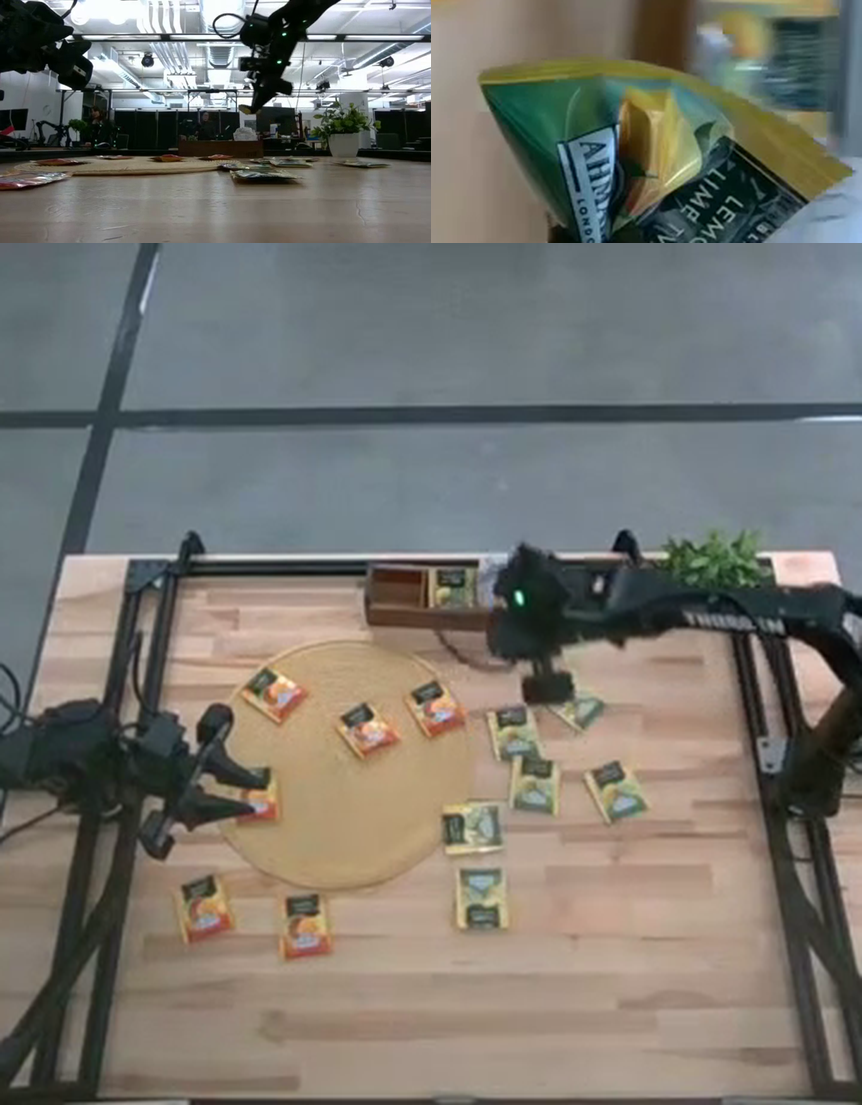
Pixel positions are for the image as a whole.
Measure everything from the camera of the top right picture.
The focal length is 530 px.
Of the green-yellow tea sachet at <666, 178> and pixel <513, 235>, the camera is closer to the green-yellow tea sachet at <666, 178>.
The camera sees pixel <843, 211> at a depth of 9 inches.
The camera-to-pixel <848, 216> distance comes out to 9 inches.
